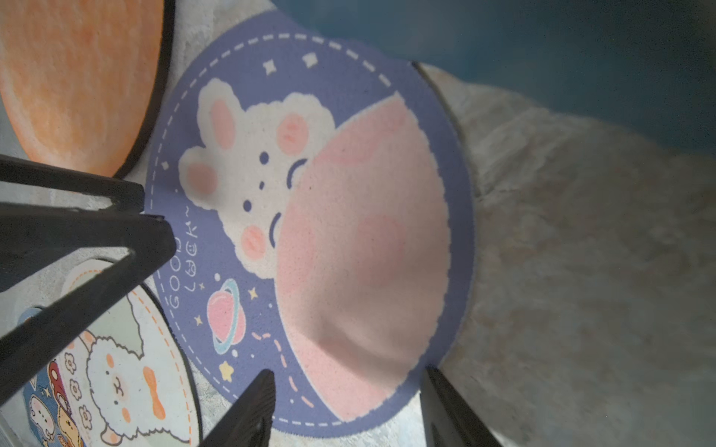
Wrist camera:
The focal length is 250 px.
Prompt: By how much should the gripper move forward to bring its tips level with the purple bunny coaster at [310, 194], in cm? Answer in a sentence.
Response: The along-axis distance from the fingertips to the purple bunny coaster at [310, 194] works out to 4.3 centimeters.

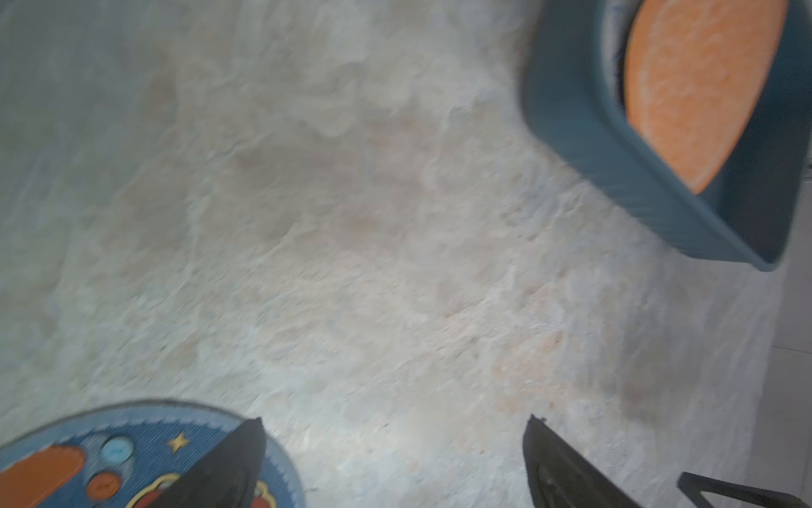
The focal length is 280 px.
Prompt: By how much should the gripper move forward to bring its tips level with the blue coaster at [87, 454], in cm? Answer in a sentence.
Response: The along-axis distance from the fingertips to the blue coaster at [87, 454] works out to 2.1 centimeters.

